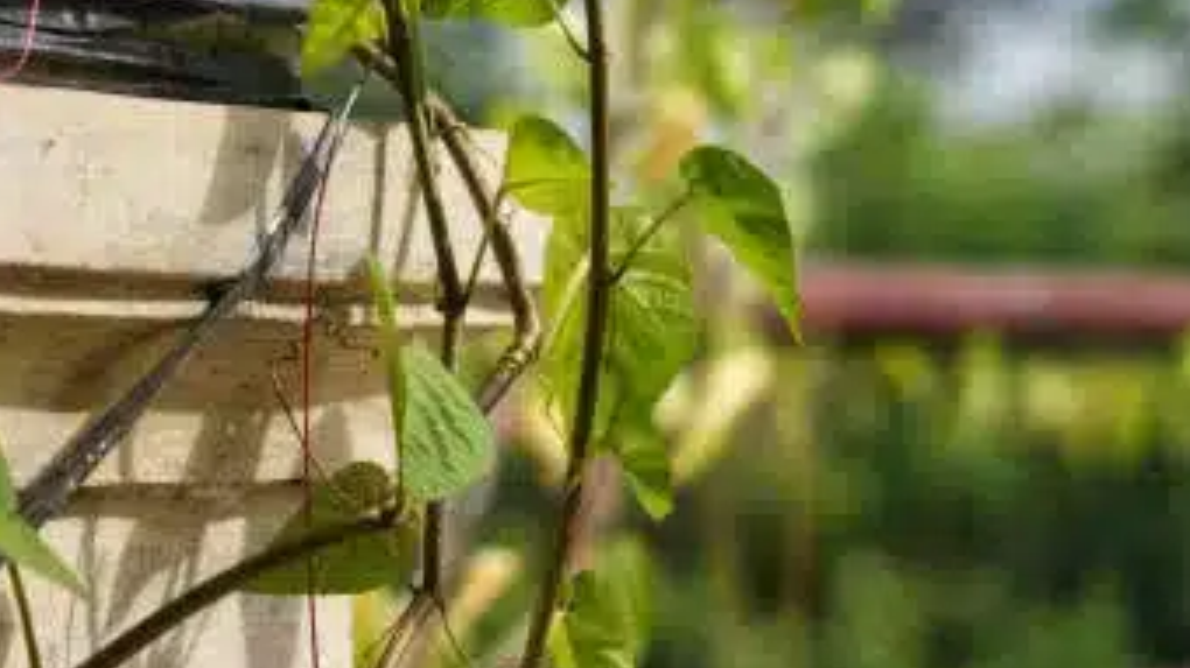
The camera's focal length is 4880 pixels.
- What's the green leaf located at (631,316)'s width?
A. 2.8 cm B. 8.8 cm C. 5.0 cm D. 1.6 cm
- C
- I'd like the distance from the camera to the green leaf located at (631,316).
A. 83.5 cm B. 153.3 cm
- B
